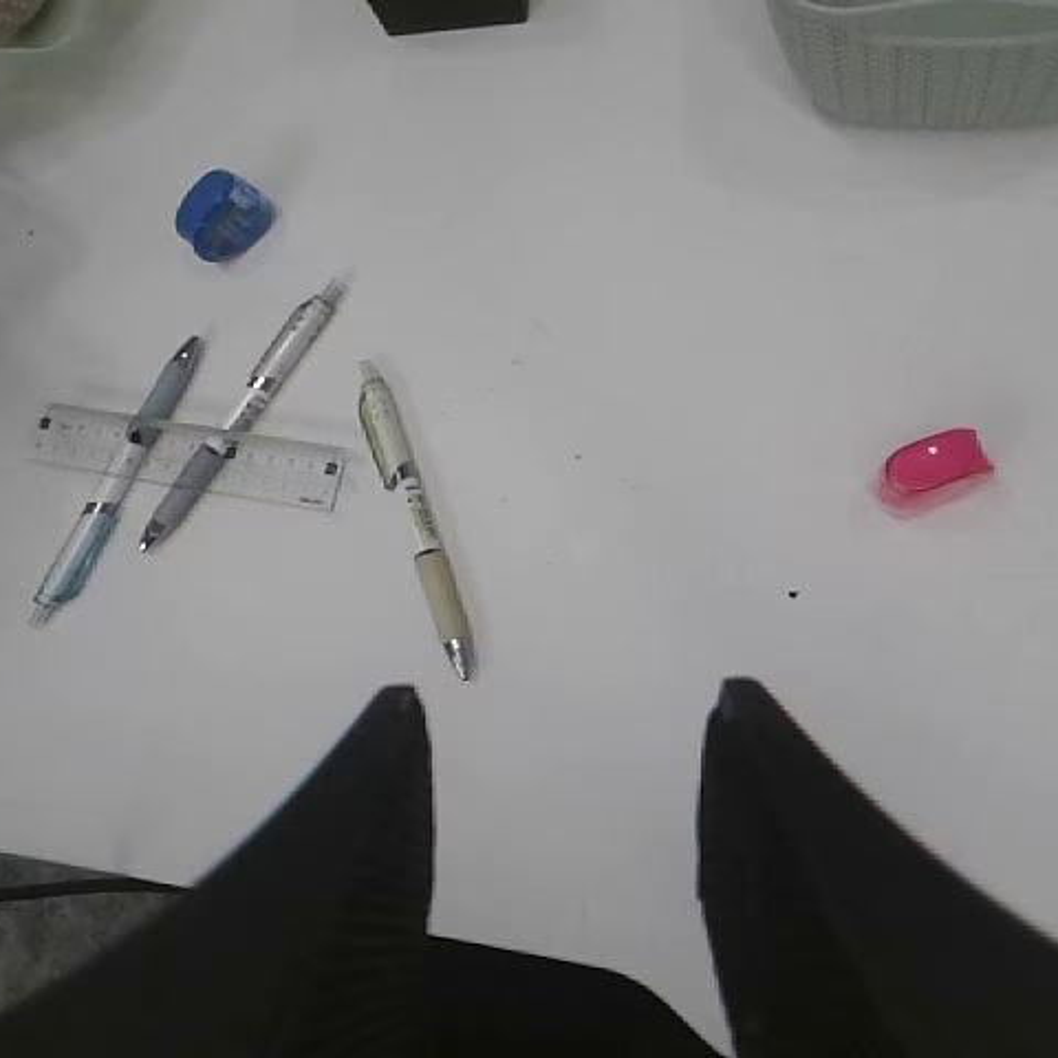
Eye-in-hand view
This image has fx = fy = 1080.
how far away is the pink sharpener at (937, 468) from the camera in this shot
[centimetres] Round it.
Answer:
38 centimetres
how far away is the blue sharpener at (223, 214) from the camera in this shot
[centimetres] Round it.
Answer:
49 centimetres
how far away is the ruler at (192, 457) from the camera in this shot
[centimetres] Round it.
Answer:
49 centimetres
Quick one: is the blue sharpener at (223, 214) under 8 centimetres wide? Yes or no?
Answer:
yes
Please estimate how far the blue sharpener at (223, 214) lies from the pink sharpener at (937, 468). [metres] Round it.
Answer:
0.33 metres
